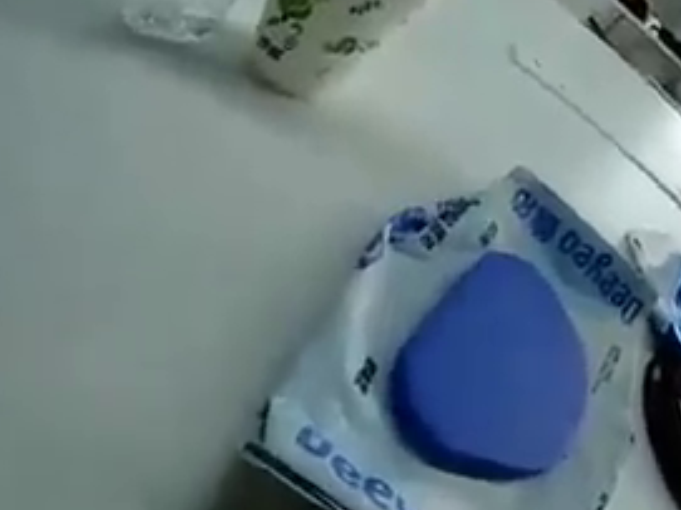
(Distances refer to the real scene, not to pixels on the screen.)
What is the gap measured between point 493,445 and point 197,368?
0.313 ft

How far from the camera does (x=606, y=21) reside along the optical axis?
3145 mm

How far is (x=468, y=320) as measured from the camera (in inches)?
7.37

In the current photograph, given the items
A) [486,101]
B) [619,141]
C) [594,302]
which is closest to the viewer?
[594,302]

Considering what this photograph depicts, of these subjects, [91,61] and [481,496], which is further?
[91,61]

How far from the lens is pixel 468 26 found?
45.6 centimetres

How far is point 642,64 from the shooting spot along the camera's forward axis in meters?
3.056

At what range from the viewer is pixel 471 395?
165 millimetres

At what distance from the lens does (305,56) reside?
22.2 centimetres

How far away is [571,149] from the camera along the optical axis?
386 mm

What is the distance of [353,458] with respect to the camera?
0.129 m

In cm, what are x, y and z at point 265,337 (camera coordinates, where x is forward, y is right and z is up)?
(15.6, -2.3, -2.4)

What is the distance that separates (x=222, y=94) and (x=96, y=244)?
0.099m

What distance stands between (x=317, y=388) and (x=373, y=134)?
150 millimetres

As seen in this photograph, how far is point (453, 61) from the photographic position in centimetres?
37.2

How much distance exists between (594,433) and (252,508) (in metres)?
0.141

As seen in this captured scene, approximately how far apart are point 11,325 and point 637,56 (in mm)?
3889

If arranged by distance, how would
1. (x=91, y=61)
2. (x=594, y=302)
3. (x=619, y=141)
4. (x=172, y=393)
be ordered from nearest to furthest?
(x=172, y=393)
(x=91, y=61)
(x=594, y=302)
(x=619, y=141)

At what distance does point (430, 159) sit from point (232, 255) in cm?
13.2

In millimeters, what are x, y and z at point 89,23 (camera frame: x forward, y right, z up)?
(216, -121, 115)

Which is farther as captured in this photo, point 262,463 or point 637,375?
point 637,375

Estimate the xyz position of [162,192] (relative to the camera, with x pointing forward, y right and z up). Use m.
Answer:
(0.174, -0.061, 0.023)
